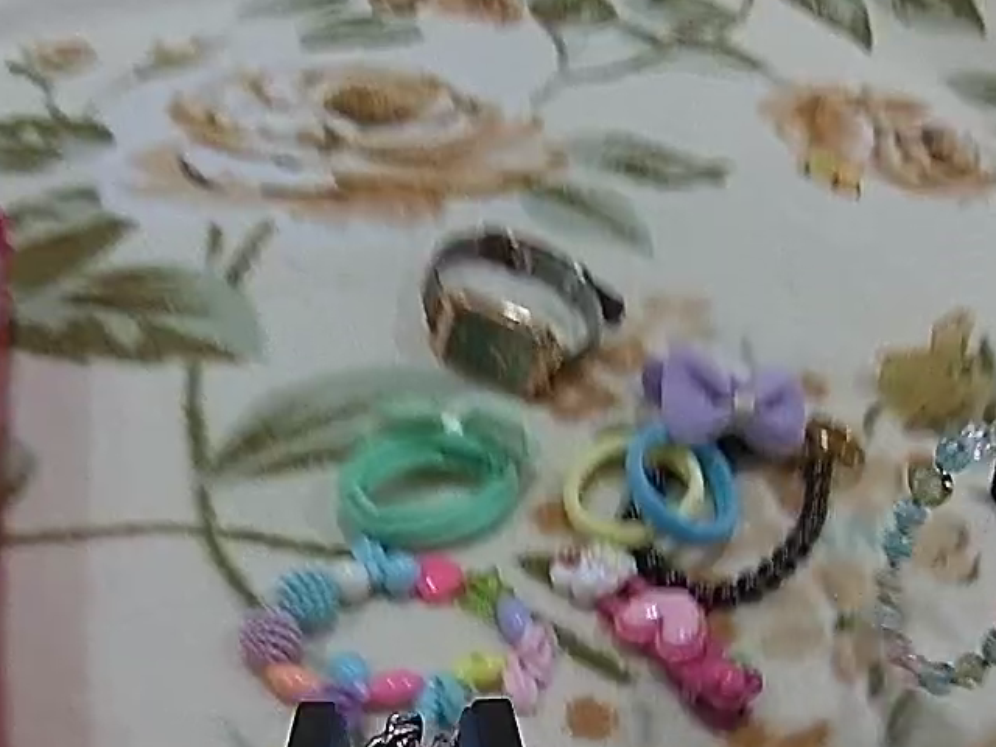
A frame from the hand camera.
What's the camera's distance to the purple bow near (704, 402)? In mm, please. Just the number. 259
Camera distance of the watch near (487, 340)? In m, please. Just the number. 0.28
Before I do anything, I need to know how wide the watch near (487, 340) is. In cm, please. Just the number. 6
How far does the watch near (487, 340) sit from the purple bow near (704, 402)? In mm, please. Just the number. 65
